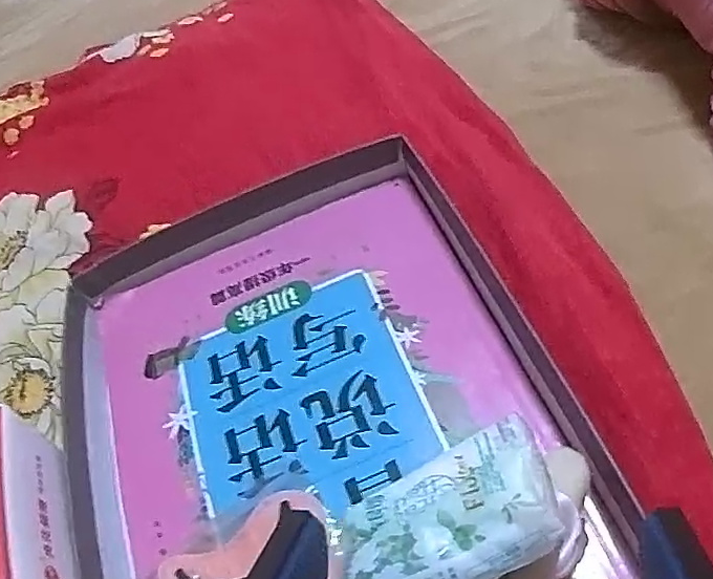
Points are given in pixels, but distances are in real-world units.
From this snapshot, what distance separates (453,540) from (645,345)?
14.1 cm

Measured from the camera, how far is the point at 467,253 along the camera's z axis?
32.4cm

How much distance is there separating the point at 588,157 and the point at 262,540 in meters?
0.30

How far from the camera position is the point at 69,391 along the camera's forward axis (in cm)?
32.3

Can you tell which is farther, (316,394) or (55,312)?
(55,312)

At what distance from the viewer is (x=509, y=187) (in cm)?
36.4

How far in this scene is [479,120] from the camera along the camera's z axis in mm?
415

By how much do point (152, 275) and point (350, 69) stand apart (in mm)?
233

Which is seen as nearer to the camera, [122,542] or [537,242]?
[122,542]

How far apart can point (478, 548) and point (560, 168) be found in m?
0.27

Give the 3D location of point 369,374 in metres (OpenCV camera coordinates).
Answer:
(0.006, 0.041, 0.308)

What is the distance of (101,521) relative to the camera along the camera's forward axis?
286 mm

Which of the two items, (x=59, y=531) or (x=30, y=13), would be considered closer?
(x=59, y=531)

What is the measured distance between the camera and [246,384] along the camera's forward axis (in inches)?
12.76

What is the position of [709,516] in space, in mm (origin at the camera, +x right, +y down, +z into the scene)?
(139, 91, 218)

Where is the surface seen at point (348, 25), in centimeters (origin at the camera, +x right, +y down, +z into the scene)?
(-1.5, -23.6, 54.6)

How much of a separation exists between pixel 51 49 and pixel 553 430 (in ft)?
2.64

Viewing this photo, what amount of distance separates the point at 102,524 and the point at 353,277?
0.18m

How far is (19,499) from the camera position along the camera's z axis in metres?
0.23

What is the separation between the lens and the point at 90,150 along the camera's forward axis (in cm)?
52.3

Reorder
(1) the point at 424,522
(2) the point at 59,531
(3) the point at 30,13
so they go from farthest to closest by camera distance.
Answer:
(3) the point at 30,13, (2) the point at 59,531, (1) the point at 424,522

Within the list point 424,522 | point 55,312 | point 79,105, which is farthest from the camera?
point 79,105

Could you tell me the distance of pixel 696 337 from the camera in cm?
28.3
